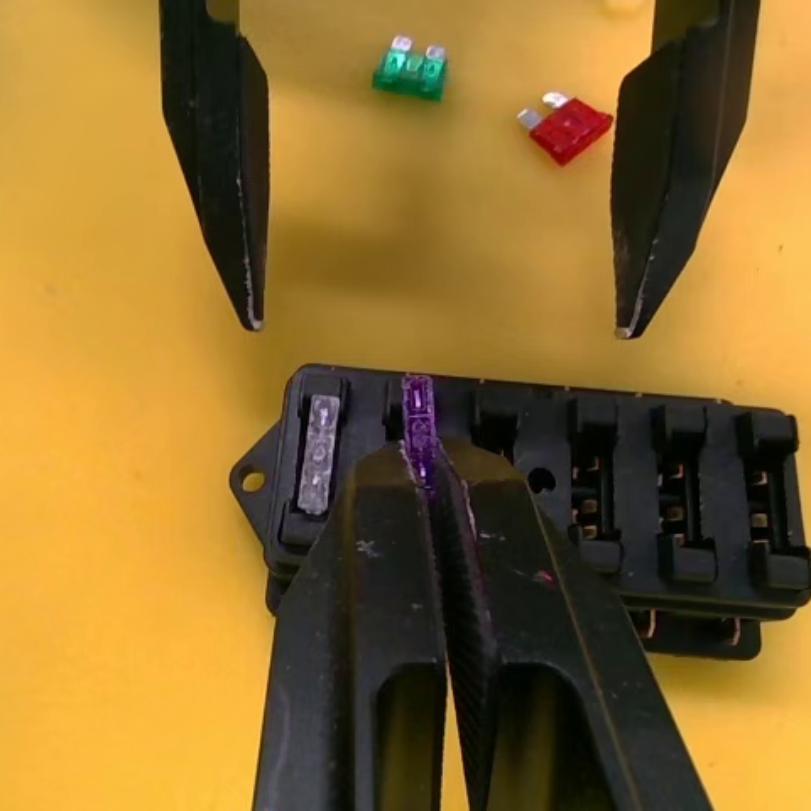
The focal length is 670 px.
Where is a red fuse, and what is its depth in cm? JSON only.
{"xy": [573, 125], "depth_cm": 16.6}
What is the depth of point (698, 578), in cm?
10.2
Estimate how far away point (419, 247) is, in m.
0.16
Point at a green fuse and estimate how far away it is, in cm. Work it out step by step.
Position in the image: (413, 75)
Endpoints: (381, 61), (444, 73)
Apparent size = √((444 - 381)² + (73 - 61)²) = 64 px
True size ≈ 1.7 cm
Depth = focal length · true size / apparent size = 670 · 1.7 / 64 = 17.8 cm
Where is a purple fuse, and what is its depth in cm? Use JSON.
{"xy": [419, 414], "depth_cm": 10.7}
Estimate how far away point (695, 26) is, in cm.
10.4
